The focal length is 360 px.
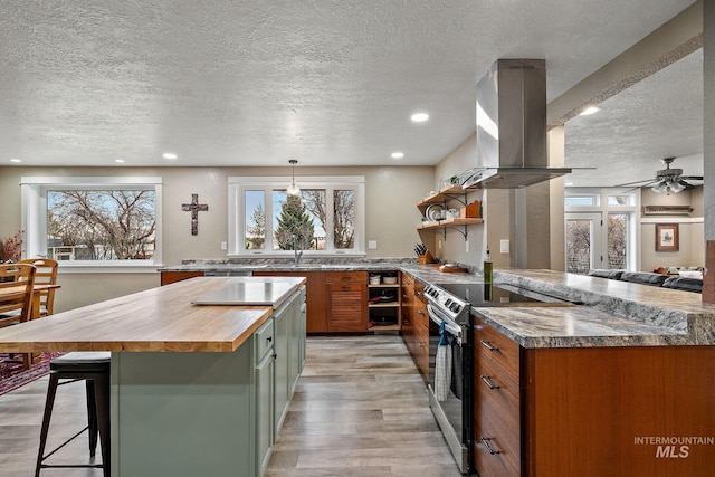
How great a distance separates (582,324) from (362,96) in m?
2.04

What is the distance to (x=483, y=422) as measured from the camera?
65.0 inches

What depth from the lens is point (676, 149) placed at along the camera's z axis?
4.45 meters

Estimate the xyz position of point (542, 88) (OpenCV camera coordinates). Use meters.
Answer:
(1.14, -0.93, 2.20)

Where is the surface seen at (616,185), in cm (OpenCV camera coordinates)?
(507, -103, 696)

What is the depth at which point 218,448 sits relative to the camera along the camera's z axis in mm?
1493

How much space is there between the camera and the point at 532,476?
1.25 meters

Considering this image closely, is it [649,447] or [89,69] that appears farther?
[89,69]

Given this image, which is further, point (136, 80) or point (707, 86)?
point (136, 80)

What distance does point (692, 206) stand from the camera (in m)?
7.46

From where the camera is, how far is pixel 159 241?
5109 millimetres

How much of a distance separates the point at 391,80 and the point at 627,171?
5.37 meters

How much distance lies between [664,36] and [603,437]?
6.18 feet

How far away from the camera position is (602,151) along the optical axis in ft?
14.8

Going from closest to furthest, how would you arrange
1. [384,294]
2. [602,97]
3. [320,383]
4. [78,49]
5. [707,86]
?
[707,86]
[78,49]
[602,97]
[320,383]
[384,294]

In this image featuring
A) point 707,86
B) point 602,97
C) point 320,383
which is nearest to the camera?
point 707,86

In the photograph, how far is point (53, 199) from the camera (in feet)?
17.3

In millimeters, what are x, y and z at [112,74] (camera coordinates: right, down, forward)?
(-1547, -1036, 2242)

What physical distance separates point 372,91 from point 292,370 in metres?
2.07

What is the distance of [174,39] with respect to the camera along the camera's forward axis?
1.85 meters

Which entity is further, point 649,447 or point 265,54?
point 265,54

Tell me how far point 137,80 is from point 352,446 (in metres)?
2.68

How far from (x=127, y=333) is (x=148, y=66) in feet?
5.39
